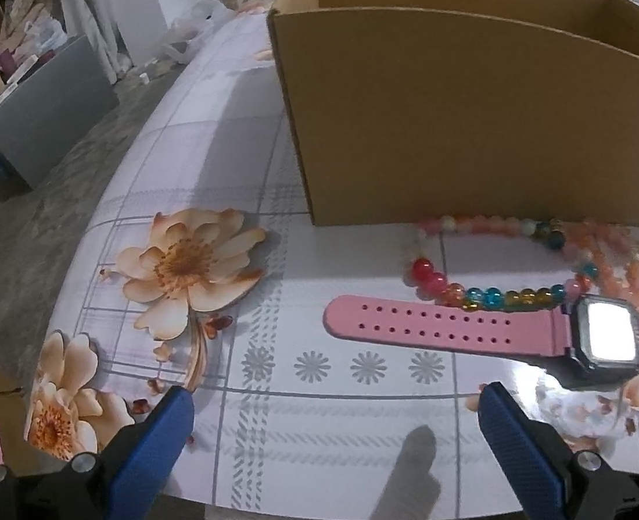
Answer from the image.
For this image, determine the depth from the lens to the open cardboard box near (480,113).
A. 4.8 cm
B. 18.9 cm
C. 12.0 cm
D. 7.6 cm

C

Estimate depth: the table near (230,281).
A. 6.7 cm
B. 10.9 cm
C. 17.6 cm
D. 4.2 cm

C

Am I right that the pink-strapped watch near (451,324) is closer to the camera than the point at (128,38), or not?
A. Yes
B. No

A

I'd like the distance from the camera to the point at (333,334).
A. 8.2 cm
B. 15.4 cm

B

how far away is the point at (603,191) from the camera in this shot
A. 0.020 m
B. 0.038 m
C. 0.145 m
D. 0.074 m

C

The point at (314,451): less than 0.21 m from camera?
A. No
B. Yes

B

